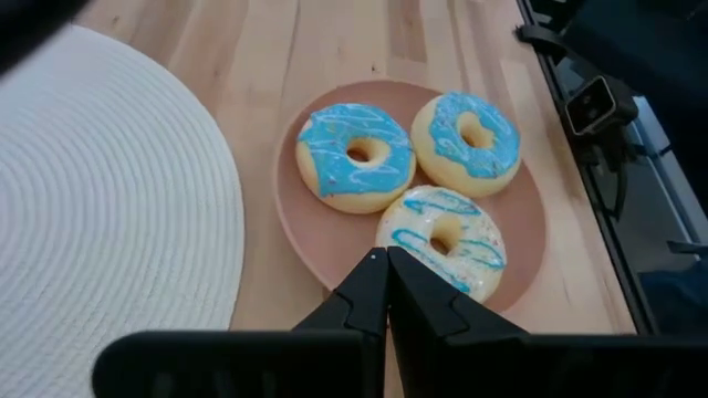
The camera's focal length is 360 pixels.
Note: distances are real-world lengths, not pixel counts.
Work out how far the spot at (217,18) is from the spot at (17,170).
19.4 cm
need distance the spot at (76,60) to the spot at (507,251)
33.5 cm
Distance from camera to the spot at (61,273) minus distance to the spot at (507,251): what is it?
-6.8 cm
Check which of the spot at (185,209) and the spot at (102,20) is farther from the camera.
the spot at (102,20)
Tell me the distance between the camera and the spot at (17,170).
20.6 cm
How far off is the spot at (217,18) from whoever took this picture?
31.3 cm
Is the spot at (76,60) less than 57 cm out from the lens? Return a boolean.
true
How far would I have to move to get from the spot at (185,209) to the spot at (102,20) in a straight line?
18.5 cm
